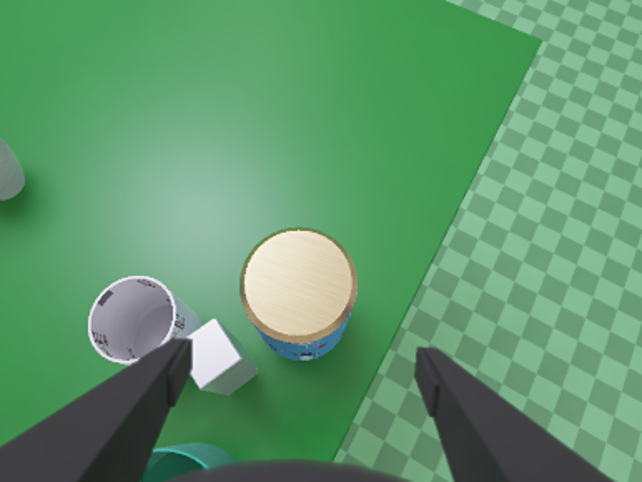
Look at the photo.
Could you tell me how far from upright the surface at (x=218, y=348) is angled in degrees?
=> 90 deg
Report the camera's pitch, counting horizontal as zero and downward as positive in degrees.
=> 70 deg
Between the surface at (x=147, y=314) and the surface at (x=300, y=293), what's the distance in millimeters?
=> 164 mm
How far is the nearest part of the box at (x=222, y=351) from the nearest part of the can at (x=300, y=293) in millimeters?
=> 16 mm
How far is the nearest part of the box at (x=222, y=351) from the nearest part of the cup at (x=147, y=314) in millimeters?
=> 10 mm
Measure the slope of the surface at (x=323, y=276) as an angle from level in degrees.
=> 0 deg
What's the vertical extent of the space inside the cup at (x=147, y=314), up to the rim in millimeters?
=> 81 mm
